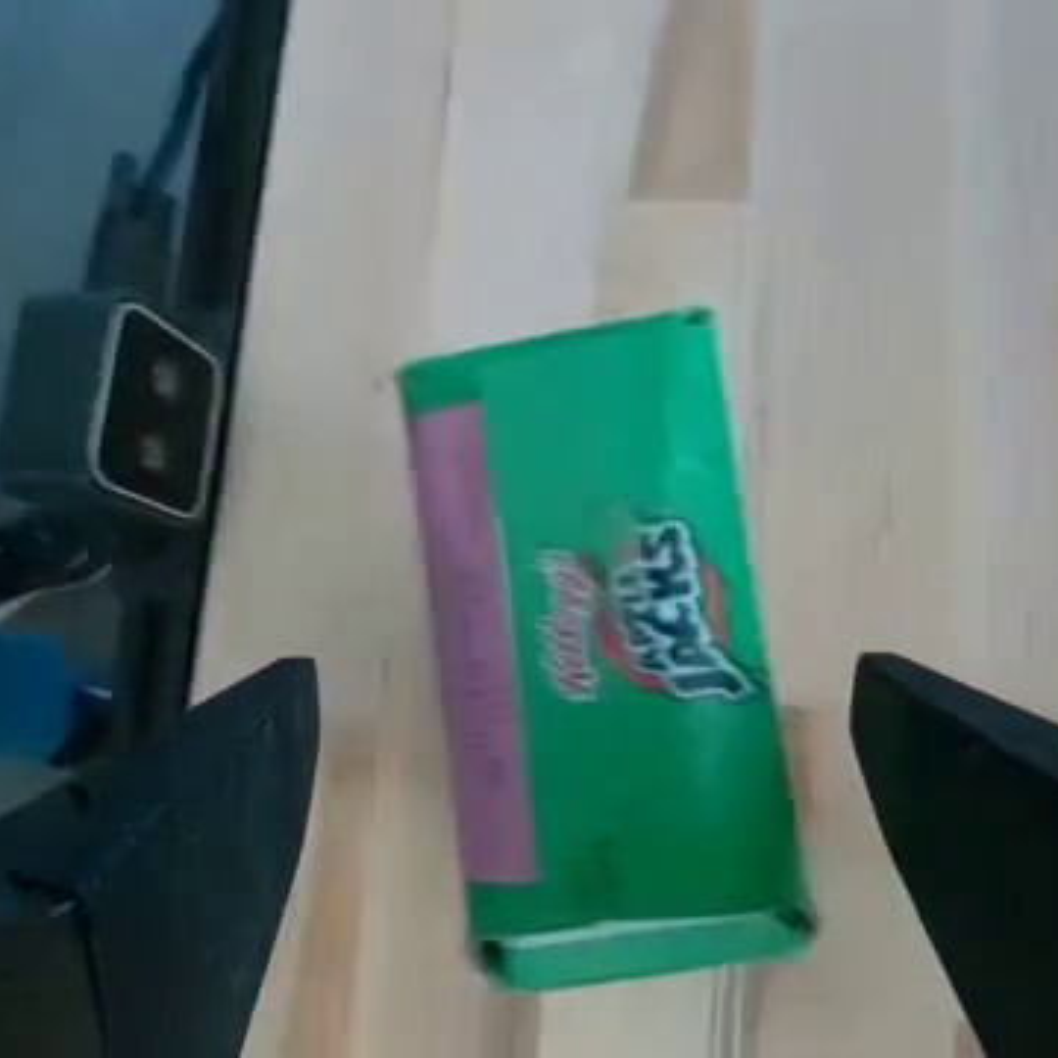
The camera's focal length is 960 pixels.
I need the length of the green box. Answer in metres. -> About 0.072 meters.
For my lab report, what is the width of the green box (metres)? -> About 0.036 meters.
